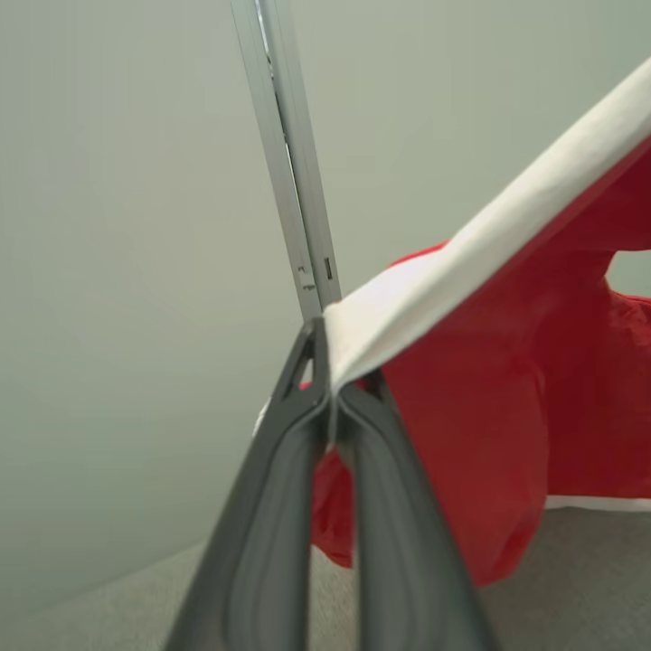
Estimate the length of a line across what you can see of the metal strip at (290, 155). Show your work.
Real span ≈ 7.0 cm
Endpoints: (267, 160), (316, 151)
Span in the image = √((316 − 267)² + (160 − 151)²) = 50 px
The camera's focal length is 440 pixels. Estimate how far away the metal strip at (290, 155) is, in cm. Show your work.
Distance = focal length × real span / span in the image = 440 × 7.0 / 50 = 61.6 cm
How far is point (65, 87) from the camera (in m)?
0.470
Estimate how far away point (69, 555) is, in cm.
59.9
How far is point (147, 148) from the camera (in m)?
0.515
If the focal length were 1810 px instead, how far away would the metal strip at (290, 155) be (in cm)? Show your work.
Distance = focal length × real span / span in the image = 1810 × 7.0 / 50 = 253.4 cm
